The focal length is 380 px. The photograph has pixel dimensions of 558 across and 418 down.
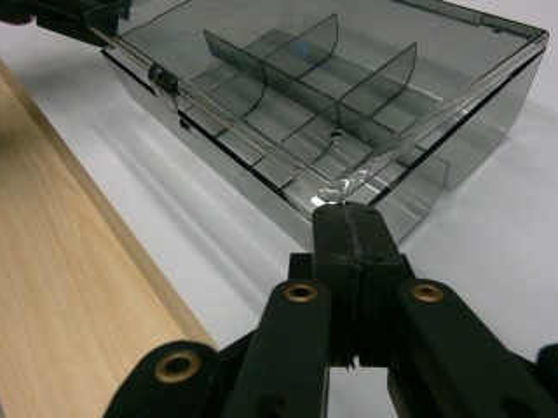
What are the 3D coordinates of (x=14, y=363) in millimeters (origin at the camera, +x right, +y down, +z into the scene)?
(-123, 72, 186)

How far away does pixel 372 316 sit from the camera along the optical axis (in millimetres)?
74

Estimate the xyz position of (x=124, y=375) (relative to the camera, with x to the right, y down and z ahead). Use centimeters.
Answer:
(-6.7, 7.2, 17.0)

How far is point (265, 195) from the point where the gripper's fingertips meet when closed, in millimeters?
38

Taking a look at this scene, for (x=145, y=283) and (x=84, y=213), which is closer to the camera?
(x=145, y=283)

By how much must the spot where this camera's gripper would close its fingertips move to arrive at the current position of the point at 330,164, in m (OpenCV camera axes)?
(0.008, -0.028, 0.075)

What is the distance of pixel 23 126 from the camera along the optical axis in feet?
1.017

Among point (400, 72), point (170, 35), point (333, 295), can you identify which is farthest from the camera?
point (170, 35)

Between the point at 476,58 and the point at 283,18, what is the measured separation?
149 mm

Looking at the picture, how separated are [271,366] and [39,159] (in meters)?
0.288

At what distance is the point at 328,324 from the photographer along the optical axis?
59 millimetres

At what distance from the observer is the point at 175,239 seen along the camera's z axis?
0.183 meters

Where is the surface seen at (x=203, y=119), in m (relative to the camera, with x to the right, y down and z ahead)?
(-0.030, -0.036, 0.155)

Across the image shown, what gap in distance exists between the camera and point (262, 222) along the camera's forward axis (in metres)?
0.178

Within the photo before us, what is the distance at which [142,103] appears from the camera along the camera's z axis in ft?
0.745

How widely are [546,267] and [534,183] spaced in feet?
0.136

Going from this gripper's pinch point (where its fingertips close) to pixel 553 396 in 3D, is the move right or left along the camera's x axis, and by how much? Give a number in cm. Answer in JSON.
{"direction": "right", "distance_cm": 2.0}

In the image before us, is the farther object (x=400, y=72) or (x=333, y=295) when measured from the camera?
(x=400, y=72)

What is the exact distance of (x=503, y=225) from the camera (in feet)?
0.494

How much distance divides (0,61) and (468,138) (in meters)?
0.388

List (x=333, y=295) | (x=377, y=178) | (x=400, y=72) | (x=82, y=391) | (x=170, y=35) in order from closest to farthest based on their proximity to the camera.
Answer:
1. (x=333, y=295)
2. (x=377, y=178)
3. (x=82, y=391)
4. (x=400, y=72)
5. (x=170, y=35)

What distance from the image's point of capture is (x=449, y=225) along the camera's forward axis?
156 millimetres

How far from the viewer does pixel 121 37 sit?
0.694 ft

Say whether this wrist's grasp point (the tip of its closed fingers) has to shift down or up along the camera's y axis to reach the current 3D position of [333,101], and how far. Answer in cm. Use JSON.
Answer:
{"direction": "up", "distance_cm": 5.7}

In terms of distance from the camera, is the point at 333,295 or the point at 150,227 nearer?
the point at 333,295

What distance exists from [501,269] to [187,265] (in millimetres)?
131

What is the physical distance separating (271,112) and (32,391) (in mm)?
177
